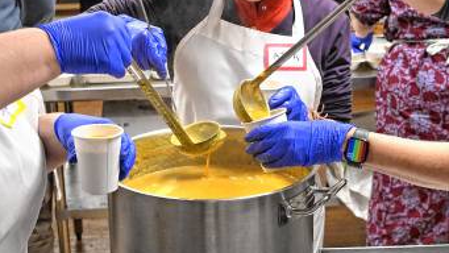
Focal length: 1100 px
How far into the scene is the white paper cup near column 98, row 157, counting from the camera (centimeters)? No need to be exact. 159
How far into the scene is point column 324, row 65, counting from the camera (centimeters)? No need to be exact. 243
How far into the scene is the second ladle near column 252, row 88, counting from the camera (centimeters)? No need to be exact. 211
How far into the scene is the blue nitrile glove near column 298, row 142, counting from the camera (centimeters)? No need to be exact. 177
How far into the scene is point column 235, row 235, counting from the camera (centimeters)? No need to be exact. 154
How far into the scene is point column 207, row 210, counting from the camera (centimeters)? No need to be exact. 152
